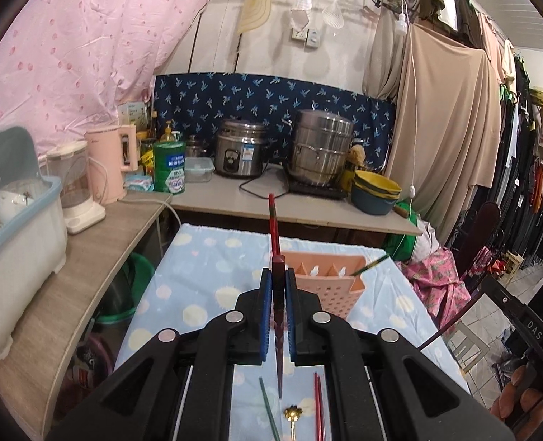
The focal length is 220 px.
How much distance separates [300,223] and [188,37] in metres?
1.29

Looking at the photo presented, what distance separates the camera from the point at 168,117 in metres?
1.10

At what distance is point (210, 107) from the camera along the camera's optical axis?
1.09m

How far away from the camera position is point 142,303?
36.5cm

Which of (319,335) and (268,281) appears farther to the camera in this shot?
(268,281)

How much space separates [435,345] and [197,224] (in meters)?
0.84

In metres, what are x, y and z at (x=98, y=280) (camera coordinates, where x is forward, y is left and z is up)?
(0.329, 0.348, -0.122)

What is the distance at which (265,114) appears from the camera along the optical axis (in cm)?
112.0

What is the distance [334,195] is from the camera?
3.186 feet

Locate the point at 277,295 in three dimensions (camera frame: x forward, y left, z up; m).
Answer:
(0.114, -0.003, -0.040)

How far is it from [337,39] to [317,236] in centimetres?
121.3

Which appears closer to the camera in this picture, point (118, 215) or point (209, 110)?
point (118, 215)

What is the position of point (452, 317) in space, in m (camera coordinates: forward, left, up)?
(0.708, -0.856, -0.473)

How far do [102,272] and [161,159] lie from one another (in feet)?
1.51

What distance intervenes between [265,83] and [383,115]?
0.71 meters

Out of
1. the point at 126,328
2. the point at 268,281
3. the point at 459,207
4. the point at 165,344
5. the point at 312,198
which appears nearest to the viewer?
the point at 165,344

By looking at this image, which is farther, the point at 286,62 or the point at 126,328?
the point at 286,62

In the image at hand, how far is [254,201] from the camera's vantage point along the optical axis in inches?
32.78

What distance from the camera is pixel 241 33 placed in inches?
37.35

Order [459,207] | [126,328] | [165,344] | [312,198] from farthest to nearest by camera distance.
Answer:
[459,207] → [312,198] → [126,328] → [165,344]

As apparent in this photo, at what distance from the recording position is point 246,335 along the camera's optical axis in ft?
0.24

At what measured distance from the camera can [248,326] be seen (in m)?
0.08

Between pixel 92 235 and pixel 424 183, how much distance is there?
5.508 feet
